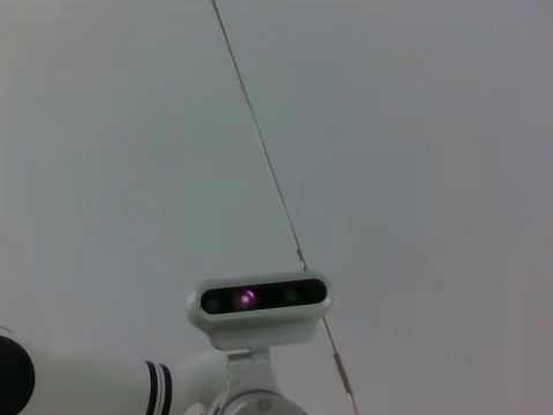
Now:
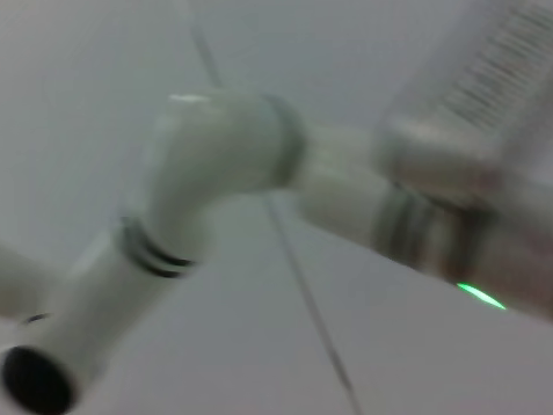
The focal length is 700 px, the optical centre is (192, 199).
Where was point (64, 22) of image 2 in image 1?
out of view
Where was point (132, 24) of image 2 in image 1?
out of view
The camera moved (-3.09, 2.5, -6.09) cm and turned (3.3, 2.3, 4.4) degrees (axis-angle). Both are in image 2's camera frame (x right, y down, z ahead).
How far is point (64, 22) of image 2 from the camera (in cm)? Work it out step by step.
In image 1: out of view, so can't triangulate
Estimated depth ≈ 90.7 cm
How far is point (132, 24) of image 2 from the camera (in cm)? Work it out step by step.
In image 1: out of view, so can't triangulate
Estimated depth ≈ 90.6 cm
